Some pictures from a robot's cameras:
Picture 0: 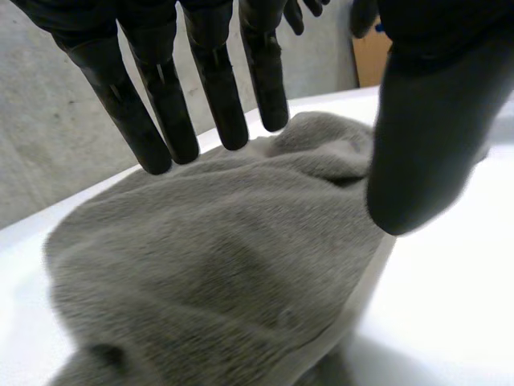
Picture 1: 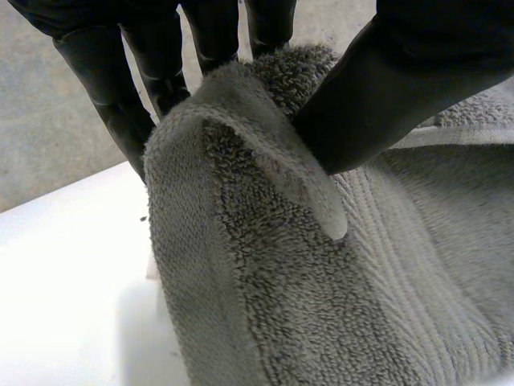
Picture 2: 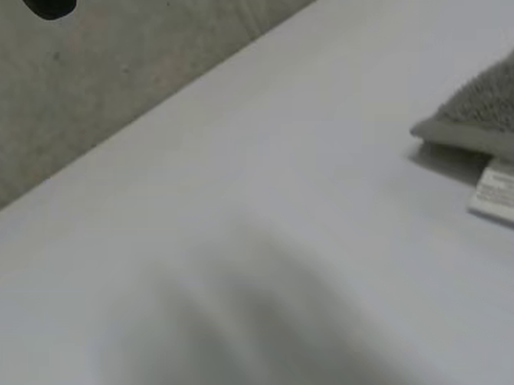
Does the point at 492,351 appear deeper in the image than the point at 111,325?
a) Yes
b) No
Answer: b) No
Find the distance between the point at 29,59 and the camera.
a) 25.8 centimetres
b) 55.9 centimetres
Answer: b) 55.9 centimetres
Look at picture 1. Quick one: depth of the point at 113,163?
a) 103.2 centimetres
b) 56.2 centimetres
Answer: b) 56.2 centimetres
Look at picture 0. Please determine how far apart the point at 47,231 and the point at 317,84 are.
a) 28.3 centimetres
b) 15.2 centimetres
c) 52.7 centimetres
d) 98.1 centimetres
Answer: d) 98.1 centimetres
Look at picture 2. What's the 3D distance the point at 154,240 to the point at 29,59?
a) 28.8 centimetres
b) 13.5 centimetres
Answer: a) 28.8 centimetres
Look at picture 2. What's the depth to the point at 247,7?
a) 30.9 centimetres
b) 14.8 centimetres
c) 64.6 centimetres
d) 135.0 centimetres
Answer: c) 64.6 centimetres
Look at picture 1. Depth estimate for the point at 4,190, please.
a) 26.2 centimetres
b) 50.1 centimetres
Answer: b) 50.1 centimetres
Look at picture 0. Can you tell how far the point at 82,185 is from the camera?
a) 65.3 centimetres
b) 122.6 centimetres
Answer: a) 65.3 centimetres
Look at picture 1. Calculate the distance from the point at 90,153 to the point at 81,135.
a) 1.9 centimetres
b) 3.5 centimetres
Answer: b) 3.5 centimetres
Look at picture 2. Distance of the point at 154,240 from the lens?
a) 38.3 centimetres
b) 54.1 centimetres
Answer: a) 38.3 centimetres
